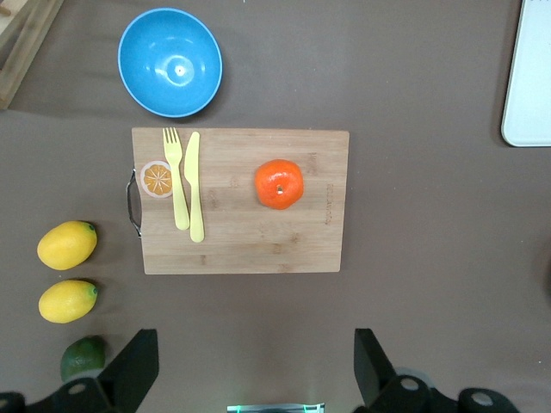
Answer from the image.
> how much further forward from fingertips to the wooden board near (251, 238)
Give it in cm. Roughly is fine.
38 cm.
> Seen from my wrist camera, is the blue bowl near (169, 52) above or below my line, and how far, in cm? Roughly is fine.
Up: 26 cm.
> Which side of the fingers is the blue bowl near (169, 52) on, and how far over, in cm? Roughly is fine.
Left: 14 cm.
> Give the straight-line distance between the orange near (278, 178) and the tool tip. Give it in cm. Roughly is fine.
32 cm.
> Which direction and how far sideways to align the fingertips with the lemon near (67, 244), in cm? Roughly is fine.
Left: 30 cm.
> How far to the left or right of where the gripper is pointing is the wooden board near (251, 238), in cm? Roughly is fine.
Left: 3 cm.
> Moving forward 40 cm along where it's aimed, does the hand stay short of the lemon near (67, 244)?
Nope.
